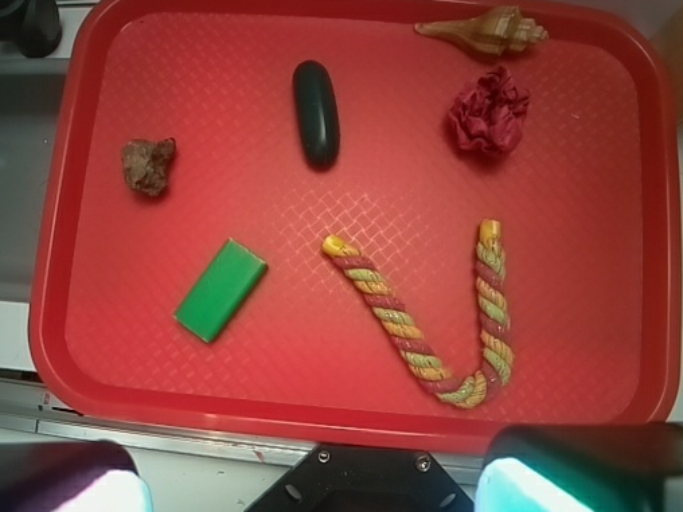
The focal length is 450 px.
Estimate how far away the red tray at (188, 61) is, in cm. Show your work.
Actual size ≈ 41.6 cm
Opposite edges: (49, 187), (678, 240)
Apparent size = √((678 - 49)² + (240 - 187)²) = 631 px
Depth = focal length × actual size / apparent size = 450 × 41.6 / 631 = 29.7 cm
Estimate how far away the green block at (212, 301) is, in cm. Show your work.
Actual size ≈ 6.0 cm
Opposite edges: (191, 330), (249, 252)
Apparent size = √((249 - 191)² + (330 - 252)²) = 97 px
Depth = focal length × actual size / apparent size = 450 × 6.0 / 97 = 27.8 cm
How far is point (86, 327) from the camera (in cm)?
29.4
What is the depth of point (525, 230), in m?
0.287
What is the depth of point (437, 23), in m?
0.299
